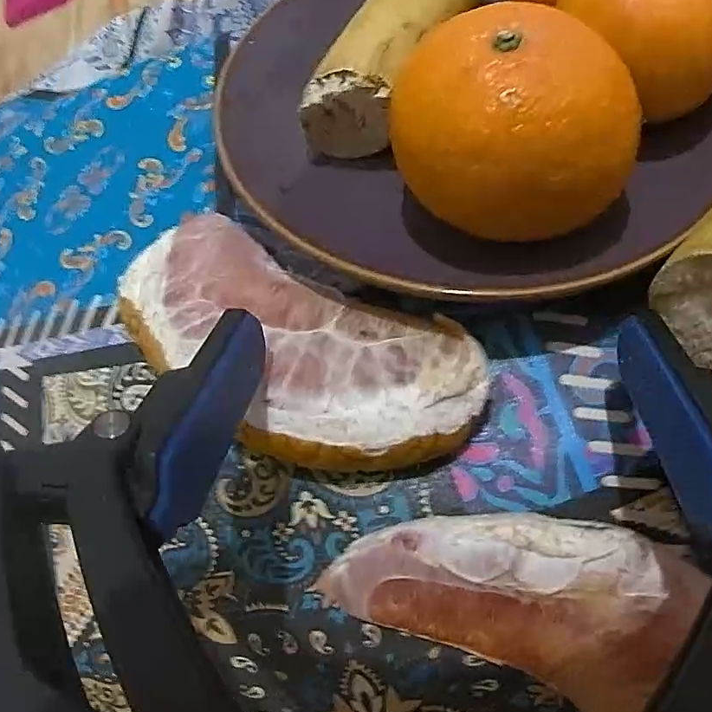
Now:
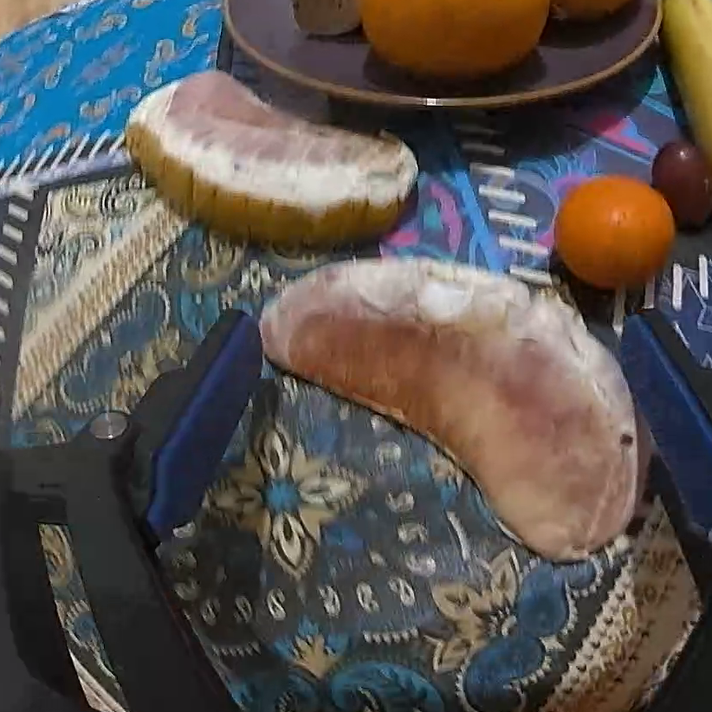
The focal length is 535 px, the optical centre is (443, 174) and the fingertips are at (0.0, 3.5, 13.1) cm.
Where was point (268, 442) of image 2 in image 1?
[357, 686]
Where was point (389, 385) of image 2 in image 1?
[485, 639]
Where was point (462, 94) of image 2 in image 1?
[538, 274]
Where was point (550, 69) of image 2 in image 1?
[633, 201]
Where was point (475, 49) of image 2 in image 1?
[554, 216]
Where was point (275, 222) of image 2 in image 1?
[326, 458]
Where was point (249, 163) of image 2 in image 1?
[281, 394]
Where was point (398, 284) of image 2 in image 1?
[492, 558]
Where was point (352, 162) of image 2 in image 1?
[410, 381]
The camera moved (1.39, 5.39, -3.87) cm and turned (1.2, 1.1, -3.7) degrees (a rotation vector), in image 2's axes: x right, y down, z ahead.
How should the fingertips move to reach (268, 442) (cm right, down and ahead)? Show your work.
In image 1: (357, 686)
Lens distortion: too large to triangulate
Depth ≈ 11.6 cm
Right of the camera ≈ -4.3 cm
Down from the camera ≈ 6.7 cm
From the fingertips = (right, down, depth) - fingertips = (-4.3, 6.7, 11.6) - (0.0, 3.5, 13.1) = (-4.3, 3.2, -1.5) cm
Between the fingers? no
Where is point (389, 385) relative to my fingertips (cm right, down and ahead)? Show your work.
In image 1: (485, 639)
Lens distortion: too large to triangulate
Depth ≈ 12.0 cm
Right of the camera ≈ -1.3 cm
Down from the camera ≈ 5.0 cm
From the fingertips = (right, down, depth) - fingertips = (-1.3, 5.0, 12.0) - (0.0, 3.5, 13.1) = (-1.3, 1.5, -1.1) cm
Between the fingers? maybe
